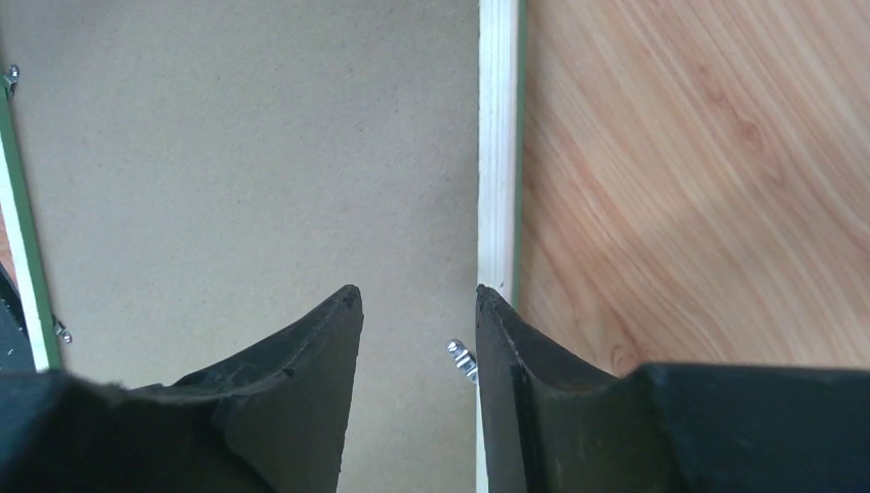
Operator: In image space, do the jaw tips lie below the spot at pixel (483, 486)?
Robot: no
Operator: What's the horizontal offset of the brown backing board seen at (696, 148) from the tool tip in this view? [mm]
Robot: right by 107
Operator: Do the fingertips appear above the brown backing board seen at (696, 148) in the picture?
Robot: no
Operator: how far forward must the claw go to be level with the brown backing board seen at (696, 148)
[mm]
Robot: 53
